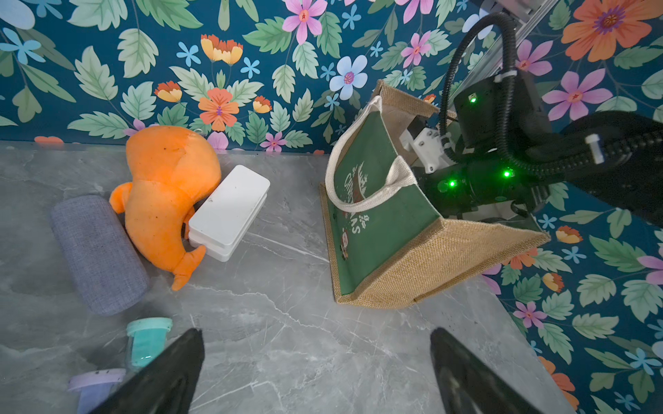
[request] which one closer to gripper, the orange plush or the teal hourglass?
[reply] The teal hourglass
[request] which one closer to gripper, the white box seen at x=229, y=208 or the canvas bag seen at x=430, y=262?
[reply] The canvas bag
[request] How far apart are the fingertips and the grey fabric case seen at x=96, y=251?
[reply] 315 millimetres
